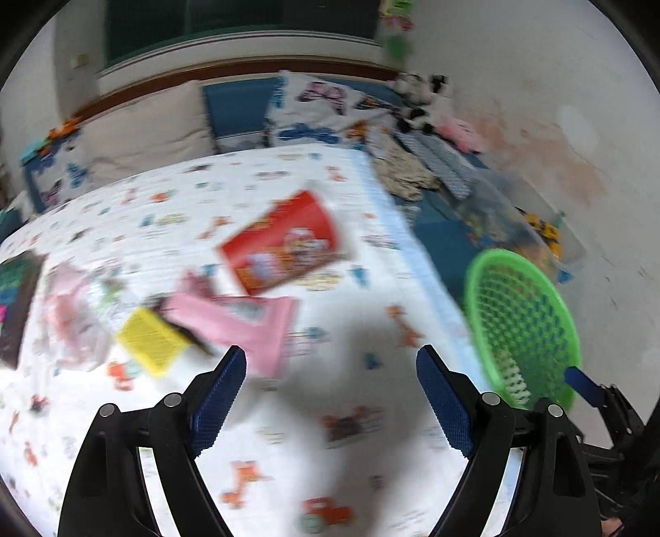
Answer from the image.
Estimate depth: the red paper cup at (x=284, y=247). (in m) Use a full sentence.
Seen from the camera, the red paper cup at (x=284, y=247) lies at a depth of 0.219 m.
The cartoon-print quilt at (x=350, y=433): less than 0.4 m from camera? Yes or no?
yes
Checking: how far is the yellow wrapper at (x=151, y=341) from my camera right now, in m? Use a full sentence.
The distance between the camera and the yellow wrapper at (x=151, y=341) comes out to 0.153 m.
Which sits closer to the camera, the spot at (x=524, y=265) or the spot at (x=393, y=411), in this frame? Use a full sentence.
Of the spot at (x=524, y=265) and the spot at (x=393, y=411), the lower depth value goes to the spot at (x=393, y=411).
